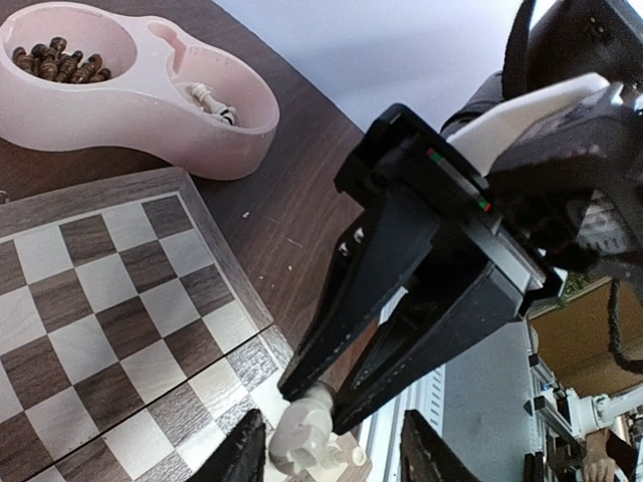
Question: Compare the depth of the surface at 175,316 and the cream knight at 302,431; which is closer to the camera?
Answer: The closer one is the cream knight at 302,431.

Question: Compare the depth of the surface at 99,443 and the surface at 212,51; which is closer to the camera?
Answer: The closer one is the surface at 99,443.

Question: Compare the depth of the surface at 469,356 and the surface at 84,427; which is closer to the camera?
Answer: The closer one is the surface at 84,427.

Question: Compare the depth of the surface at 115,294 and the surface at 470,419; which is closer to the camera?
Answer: The closer one is the surface at 115,294.

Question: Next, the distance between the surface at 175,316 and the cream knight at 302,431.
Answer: 13.4 centimetres

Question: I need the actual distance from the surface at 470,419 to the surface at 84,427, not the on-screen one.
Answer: Somewhere around 43.7 centimetres.

